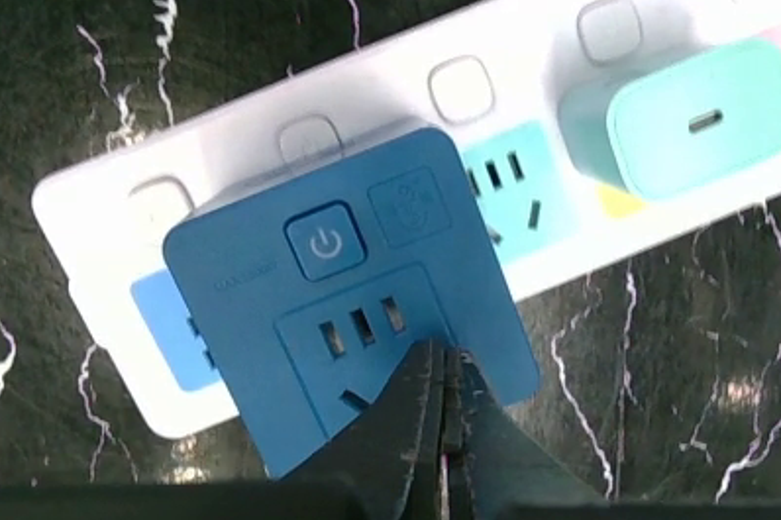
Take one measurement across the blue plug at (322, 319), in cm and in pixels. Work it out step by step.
Real size ≈ 5.7 cm
Edges: (215, 360), (496, 254)
Size in the image = √((496 - 215)² + (360 - 254)²) = 300 px
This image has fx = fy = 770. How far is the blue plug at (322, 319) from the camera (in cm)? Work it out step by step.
Depth = focal length · real size / size in the image = 770 · 5.7 / 300 = 14.6 cm
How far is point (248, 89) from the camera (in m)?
0.222
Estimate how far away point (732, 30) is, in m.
0.199
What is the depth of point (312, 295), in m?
0.143
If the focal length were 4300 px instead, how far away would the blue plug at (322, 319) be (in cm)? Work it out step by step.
Depth = focal length · real size / size in the image = 4300 · 5.7 / 300 = 81.7 cm
